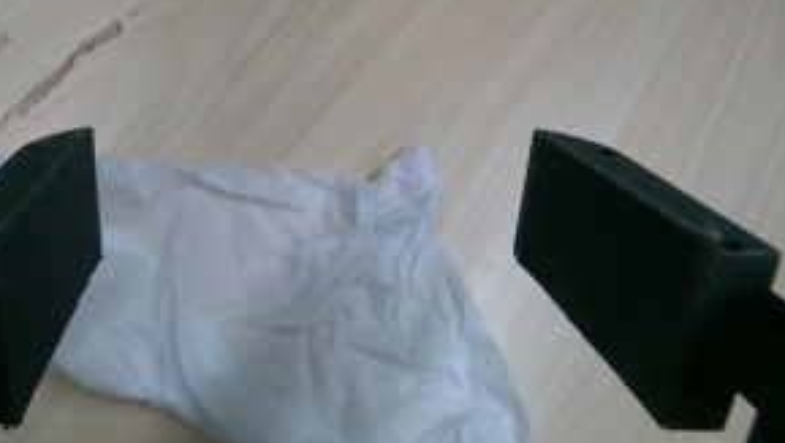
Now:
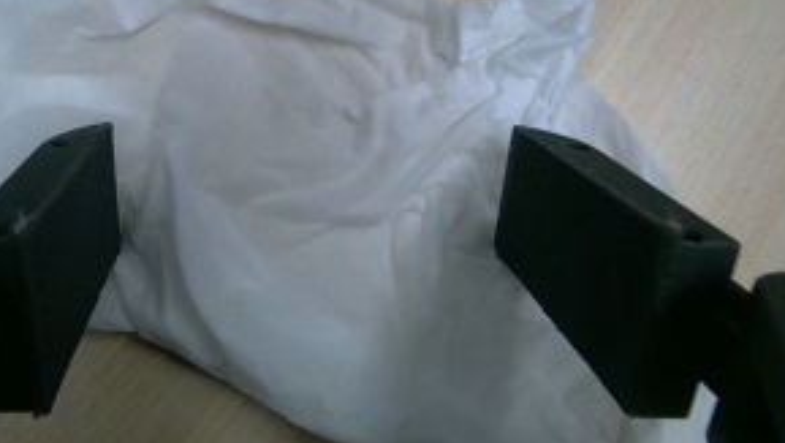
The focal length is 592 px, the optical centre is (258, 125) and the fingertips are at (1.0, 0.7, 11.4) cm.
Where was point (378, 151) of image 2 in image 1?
[303, 282]
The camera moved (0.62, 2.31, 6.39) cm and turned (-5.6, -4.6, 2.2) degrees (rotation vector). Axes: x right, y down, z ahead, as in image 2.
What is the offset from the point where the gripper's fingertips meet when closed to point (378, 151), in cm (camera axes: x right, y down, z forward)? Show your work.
Same point in image 1: (303, 282)
Lens distortion: small
With the camera's turn undone = (303, 282) rotated by (5.6, 4.6, -2.2) degrees = (355, 220)
Disparity in y = 220 - 151 = 69 px
Pixels from centre = 220 - 125 = 95 px
Depth = (focal length × move down - pixels from centre × move ahead) / disparity = (592 × 2.31 - 95 × 6.39) / 69 = (1367.52 - 607.05) / 69 = 760.47 / 69 = 11.0 cm
Right of the camera = (x - centre x) × depth / focal length = (378 - 258) × 11.0 / 592 = 2.2 cm
Down from the camera = (y - centre y) × depth / focal length = (151 - 125) × 11.0 / 592 = 0.5 cm
Offset = (right, down, depth) - fingertips = (2.2, 0.5, 11.0) - (1.0, 0.7, 11.4) = (1.2, -0.2, -0.4) cm
Between the fingers? yes
